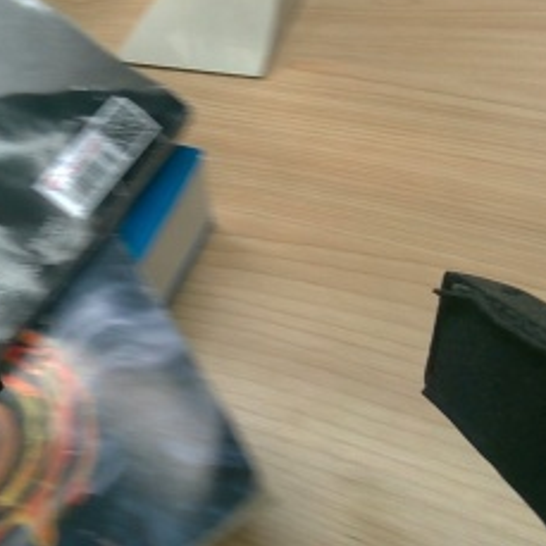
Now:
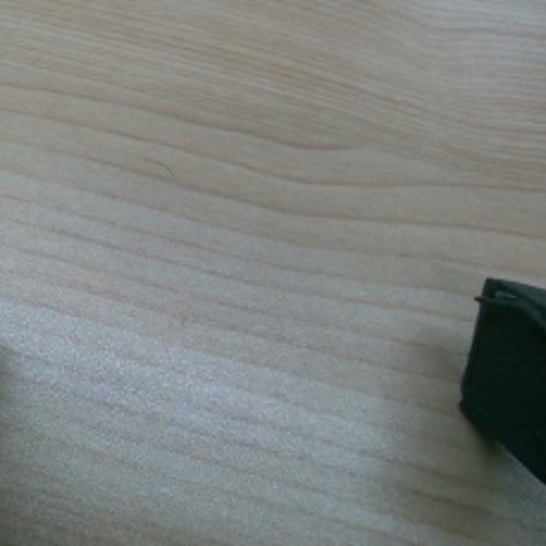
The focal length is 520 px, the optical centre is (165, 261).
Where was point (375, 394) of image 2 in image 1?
out of view
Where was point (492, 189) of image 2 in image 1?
out of view
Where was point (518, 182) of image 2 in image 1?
out of view
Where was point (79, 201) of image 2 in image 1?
hidden
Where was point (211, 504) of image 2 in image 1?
out of view
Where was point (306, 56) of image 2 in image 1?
out of view
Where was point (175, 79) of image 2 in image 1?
[510, 251]
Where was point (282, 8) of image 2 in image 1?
out of view
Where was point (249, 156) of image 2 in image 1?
out of view
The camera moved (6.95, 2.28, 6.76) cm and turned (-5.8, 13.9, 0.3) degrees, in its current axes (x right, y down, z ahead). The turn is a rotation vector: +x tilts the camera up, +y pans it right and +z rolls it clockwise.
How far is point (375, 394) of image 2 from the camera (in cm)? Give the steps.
In image 1: out of view, so can't triangulate
Estimated depth ≈ 9.5 cm
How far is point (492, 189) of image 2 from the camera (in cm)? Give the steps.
In image 1: out of view, so can't triangulate
Estimated depth ≈ 11.5 cm
